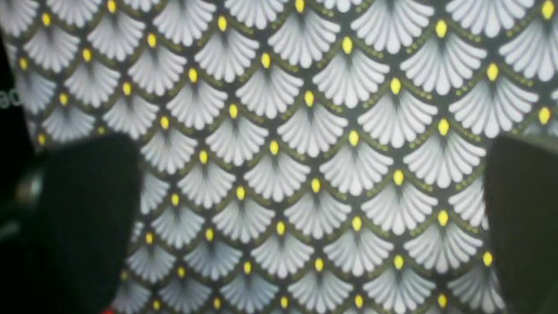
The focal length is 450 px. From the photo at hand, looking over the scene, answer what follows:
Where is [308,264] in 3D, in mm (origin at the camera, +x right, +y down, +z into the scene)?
(15, 54, 220)

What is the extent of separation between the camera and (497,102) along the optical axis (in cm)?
18.0

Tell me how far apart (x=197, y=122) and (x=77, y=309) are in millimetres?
159

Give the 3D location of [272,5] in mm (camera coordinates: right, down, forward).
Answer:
(-2, -68, 207)

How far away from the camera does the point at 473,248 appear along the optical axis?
0.191 meters

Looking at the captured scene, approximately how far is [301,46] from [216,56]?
1.70 inches

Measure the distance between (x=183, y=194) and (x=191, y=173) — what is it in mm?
13

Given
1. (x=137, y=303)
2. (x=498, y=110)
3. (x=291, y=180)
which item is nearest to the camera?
(x=498, y=110)

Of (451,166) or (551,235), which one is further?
(451,166)

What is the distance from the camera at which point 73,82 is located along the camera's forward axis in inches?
9.81

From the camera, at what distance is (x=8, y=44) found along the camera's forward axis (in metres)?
0.258

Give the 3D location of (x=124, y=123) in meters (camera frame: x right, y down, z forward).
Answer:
(-0.080, -0.017, 0.244)

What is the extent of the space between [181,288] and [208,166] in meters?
0.072

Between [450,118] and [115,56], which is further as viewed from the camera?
[115,56]

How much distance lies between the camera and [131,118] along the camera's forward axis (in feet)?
0.795

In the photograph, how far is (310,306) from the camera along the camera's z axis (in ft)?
0.731

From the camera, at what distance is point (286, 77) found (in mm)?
210

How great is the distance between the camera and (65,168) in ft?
0.250

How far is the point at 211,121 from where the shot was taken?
0.227 meters

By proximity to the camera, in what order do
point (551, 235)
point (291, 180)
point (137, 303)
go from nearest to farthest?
point (551, 235) → point (291, 180) → point (137, 303)

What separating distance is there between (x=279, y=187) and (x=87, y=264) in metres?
0.144

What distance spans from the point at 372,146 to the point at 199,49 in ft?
0.313

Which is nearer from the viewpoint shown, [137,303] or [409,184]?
[409,184]
